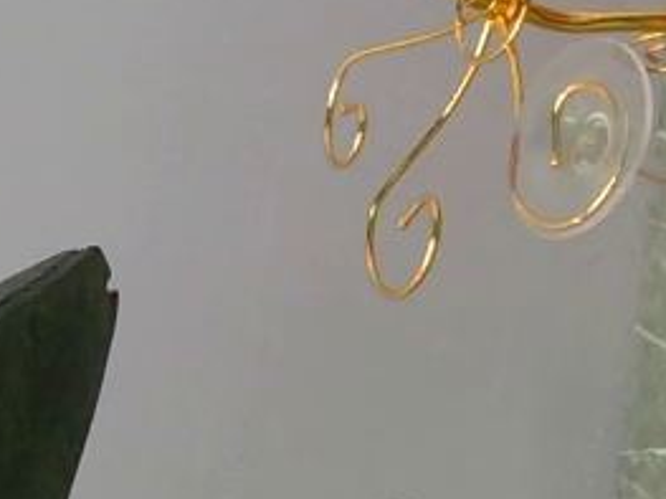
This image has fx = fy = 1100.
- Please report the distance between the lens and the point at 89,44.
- 66.6 centimeters
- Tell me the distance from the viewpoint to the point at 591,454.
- 79.9 centimeters
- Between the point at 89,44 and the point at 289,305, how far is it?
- 20.3 centimeters
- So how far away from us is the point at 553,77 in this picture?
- 37.7 centimeters
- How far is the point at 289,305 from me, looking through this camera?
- 71.5 centimeters
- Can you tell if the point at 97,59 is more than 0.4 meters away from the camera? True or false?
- true
